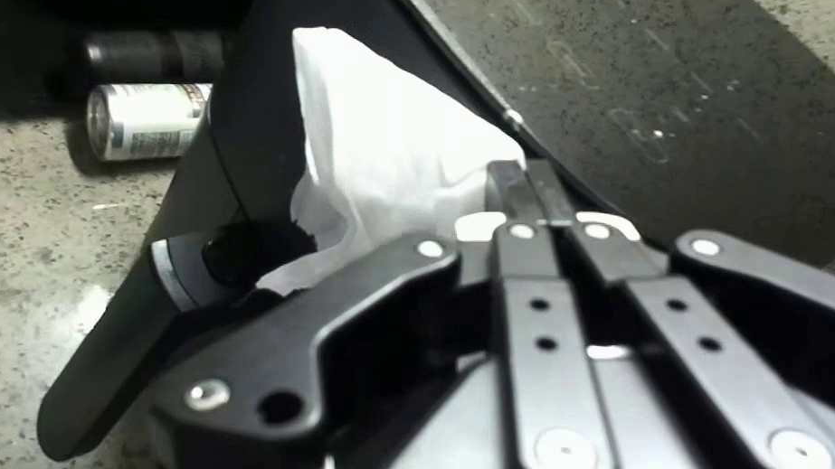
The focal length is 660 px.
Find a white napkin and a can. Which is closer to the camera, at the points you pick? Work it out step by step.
White napkin: at (403, 149), depth ~ 16.9 cm
Can: at (142, 119), depth ~ 45.2 cm
Comparison: 16.9 < 45.2
Answer: white napkin
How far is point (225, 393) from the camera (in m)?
0.08
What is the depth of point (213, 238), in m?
0.28
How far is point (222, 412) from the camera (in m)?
0.08
